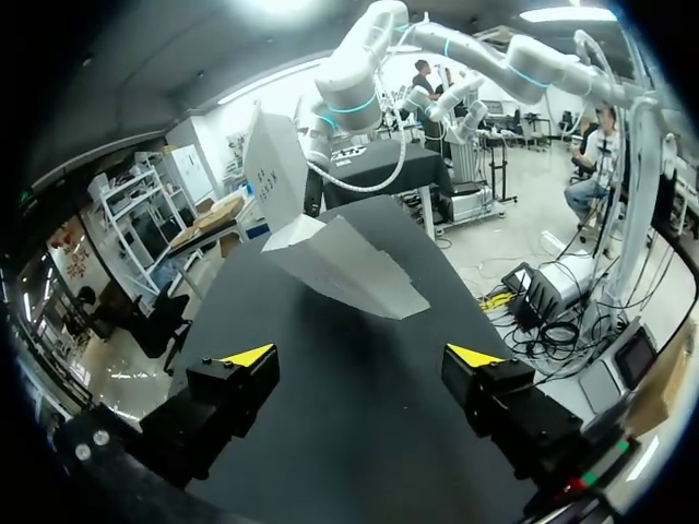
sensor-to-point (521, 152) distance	327.7 centimetres.
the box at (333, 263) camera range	19.6 centimetres.
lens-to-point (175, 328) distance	124.5 centimetres.
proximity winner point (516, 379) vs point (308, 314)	Point (516, 379).
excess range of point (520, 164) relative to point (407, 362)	244.5 centimetres.
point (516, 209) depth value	185.1 centimetres.
